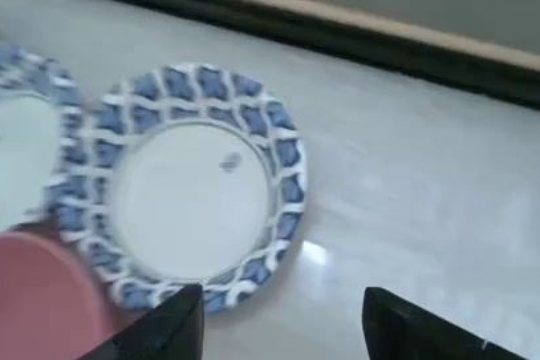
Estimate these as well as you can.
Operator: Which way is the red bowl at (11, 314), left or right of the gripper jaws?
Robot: left
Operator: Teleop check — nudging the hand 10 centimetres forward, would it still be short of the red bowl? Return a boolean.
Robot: true
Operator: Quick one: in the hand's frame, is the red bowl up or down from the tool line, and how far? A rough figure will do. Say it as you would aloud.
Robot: down twelve centimetres
